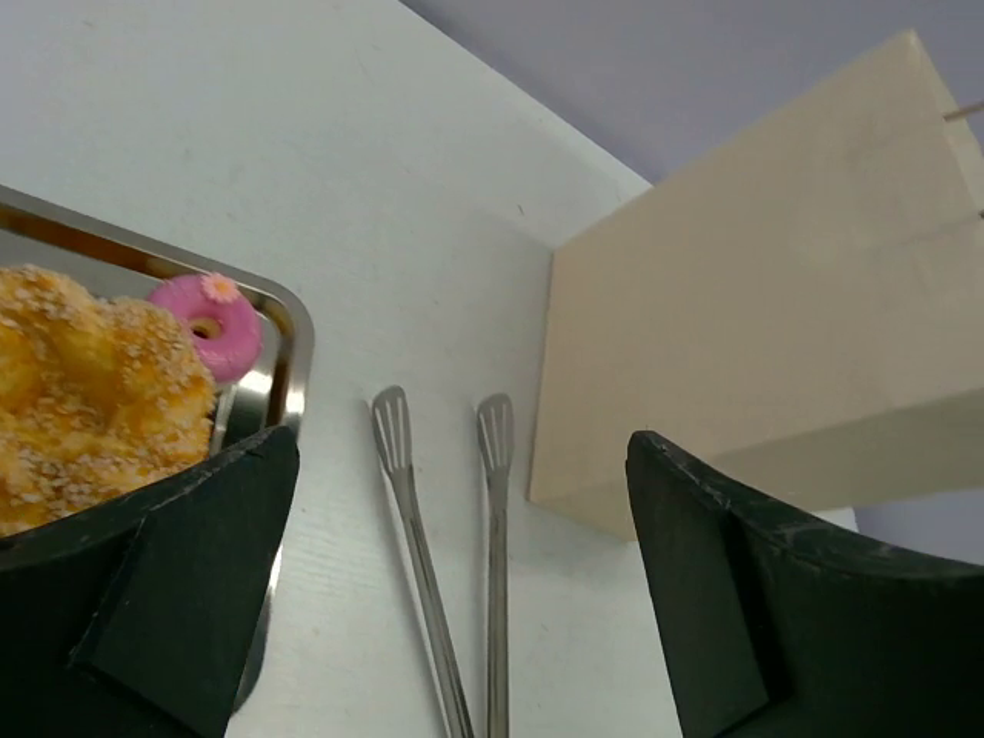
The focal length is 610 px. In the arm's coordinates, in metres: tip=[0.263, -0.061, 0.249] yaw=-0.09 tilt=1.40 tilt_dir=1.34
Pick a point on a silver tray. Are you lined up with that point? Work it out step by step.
Silver tray: pixel (111, 260)
Going straight down, the gripper lands at: (197, 564)
Offset right in the picture: about -0.082 m
Offset up in the picture: about 0.161 m
Picture right, in the arm's axes = (cos(yaw), sin(yaw)) = (cos(-0.09), sin(-0.09)) = (0.996, -0.090)
Picture up, in the arm's axes = (-sin(yaw), cos(yaw)) = (0.090, 0.996)
Move = offset right * picture right + offset up * picture up = -0.082 * (0.996, -0.090) + 0.161 * (0.090, 0.996) = (-0.067, 0.168) m
New position = tip + move = (0.263, -0.061) + (-0.067, 0.168) = (0.196, 0.107) m
Length of the move = sqrt((-0.067)^2 + 0.168^2) = 0.181 m
Lined up (within 0.02 m)? 0.181 >= 0.02, so no
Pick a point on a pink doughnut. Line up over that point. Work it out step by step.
Pink doughnut: pixel (220, 319)
Going straight down, the gripper lands at: (197, 564)
Offset right in the picture: about -0.022 m (measured parallel to the ground, though from here the point appears right of the landing spot)
Offset up in the picture: about 0.130 m
Picture right, in the arm's axes = (cos(yaw), sin(yaw)) = (cos(-0.09), sin(-0.09)) = (0.996, -0.090)
Picture up, in the arm's axes = (-sin(yaw), cos(yaw)) = (0.090, 0.996)
Move = offset right * picture right + offset up * picture up = -0.022 * (0.996, -0.090) + 0.130 * (0.090, 0.996) = (-0.010, 0.131) m
New position = tip + move = (0.263, -0.061) + (-0.010, 0.131) = (0.253, 0.070) m
Length of the move = sqrt((-0.010)^2 + 0.131^2) = 0.131 m
Lined up already (within 0.02 m)? 0.131 >= 0.02, so no
